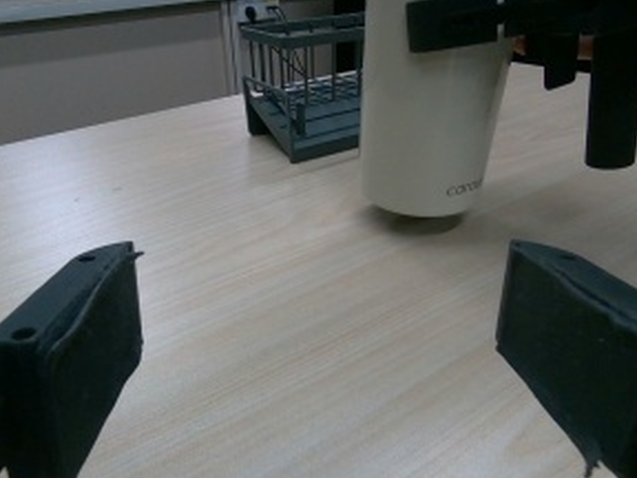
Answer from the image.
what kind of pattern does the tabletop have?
it has a light wood grain pattern.
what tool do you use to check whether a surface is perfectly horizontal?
a spirit level
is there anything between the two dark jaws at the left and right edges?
no, they're open and empty
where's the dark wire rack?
it's on the table near the back, just left of the pale container.
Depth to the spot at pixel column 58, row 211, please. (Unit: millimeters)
The spot at pixel column 58, row 211 is at a depth of 356 millimetres.
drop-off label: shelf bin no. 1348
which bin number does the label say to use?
the label says bin number 1348.
